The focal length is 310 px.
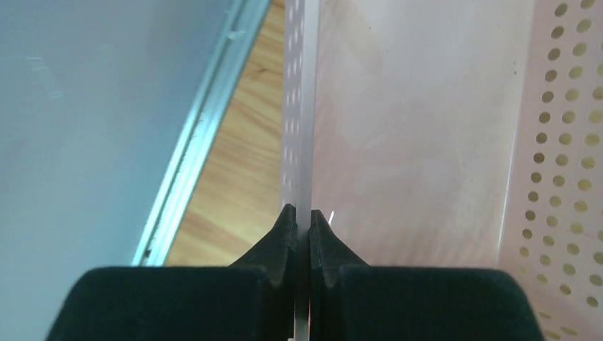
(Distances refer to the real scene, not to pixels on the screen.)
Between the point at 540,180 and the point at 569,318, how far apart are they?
9.4 cm

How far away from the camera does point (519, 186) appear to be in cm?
23.5

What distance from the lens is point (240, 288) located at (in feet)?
0.110

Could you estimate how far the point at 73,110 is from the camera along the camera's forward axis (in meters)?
0.210

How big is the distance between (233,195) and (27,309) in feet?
0.612

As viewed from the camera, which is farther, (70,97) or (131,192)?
(131,192)

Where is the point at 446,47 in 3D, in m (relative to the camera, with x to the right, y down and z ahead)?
(0.101, -0.085, 0.213)

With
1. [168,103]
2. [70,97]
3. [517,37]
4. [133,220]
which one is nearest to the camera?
[70,97]

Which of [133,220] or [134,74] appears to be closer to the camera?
[134,74]

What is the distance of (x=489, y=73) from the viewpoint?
224 millimetres

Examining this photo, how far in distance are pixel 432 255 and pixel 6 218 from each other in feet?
0.956

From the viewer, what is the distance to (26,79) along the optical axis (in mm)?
174

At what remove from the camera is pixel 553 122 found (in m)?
0.215

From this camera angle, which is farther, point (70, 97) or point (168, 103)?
point (168, 103)

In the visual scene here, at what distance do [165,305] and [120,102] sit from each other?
257mm

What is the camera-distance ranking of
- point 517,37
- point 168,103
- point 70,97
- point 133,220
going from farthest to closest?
1. point 133,220
2. point 168,103
3. point 517,37
4. point 70,97

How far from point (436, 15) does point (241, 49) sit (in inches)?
7.76

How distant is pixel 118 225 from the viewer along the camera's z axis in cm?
30.5

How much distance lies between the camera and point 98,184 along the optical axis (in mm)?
259

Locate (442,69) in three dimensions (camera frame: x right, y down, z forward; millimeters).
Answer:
(98, -71, 214)

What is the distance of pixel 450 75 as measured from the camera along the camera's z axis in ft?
0.709

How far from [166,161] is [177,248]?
0.310 feet

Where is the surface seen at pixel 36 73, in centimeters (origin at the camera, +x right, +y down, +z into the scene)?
(-15.0, -5.5, 17.8)
